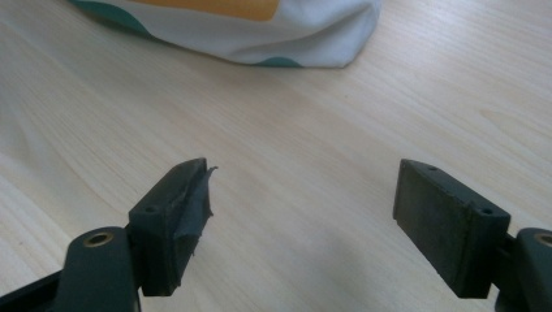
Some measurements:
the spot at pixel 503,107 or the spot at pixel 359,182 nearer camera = spot at pixel 359,182
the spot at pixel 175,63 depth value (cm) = 19.2
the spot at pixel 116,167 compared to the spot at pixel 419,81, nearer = spot at pixel 116,167
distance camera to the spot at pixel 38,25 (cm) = 20.1
